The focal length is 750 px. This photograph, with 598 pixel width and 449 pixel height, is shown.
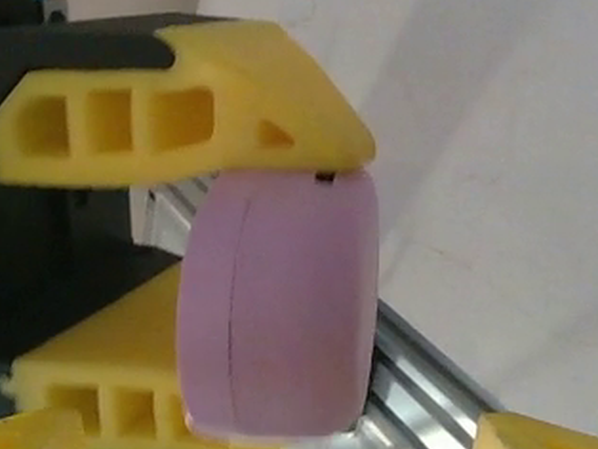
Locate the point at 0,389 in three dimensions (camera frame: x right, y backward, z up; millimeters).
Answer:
(-56, -141, -31)

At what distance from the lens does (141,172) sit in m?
0.124

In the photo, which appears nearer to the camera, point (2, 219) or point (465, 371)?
point (2, 219)

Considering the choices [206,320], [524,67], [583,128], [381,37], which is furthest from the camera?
[381,37]

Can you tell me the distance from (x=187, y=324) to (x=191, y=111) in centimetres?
3.6

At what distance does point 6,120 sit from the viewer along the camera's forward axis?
0.124 m

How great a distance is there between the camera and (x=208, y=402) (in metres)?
0.114

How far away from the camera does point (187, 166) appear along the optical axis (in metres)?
0.123

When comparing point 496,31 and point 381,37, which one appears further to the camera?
point 381,37

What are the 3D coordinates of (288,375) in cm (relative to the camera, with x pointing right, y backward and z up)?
(-0.2, -11.2, -2.2)

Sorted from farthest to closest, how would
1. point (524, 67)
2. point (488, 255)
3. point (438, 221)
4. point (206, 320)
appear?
point (438, 221), point (488, 255), point (524, 67), point (206, 320)

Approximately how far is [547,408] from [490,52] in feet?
0.605

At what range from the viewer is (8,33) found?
12.0cm

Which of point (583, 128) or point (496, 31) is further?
point (496, 31)

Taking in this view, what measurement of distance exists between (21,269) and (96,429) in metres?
0.041

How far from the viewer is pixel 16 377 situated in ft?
0.455

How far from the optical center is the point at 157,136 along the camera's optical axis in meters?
0.122

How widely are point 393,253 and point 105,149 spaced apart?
0.364 meters

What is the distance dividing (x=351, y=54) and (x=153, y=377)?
398 mm

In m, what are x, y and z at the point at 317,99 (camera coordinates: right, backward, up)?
(0.003, -0.123, 0.021)

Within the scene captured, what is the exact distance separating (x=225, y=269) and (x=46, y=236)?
0.072 meters

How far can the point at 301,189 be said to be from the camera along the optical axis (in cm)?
11.7

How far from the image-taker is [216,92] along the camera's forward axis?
118 millimetres
